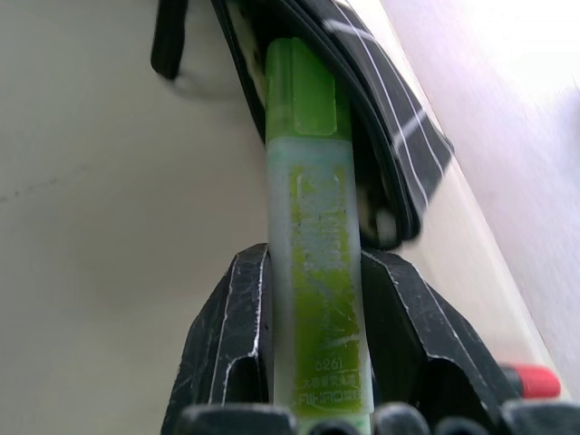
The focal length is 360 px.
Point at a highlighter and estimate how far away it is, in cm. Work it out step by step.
Location: (313, 236)
Endpoints: (268, 238), (358, 235)
Size in pixels = √((358 − 268)² + (238 − 235)²) = 90 px
Physical size ≈ 2.3 cm
Distance = focal length × physical size / size in pixels = 360 × 2.3 / 90 = 9.2 cm
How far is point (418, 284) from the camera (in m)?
0.073
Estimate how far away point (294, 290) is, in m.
0.085
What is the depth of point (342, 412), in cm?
8.3
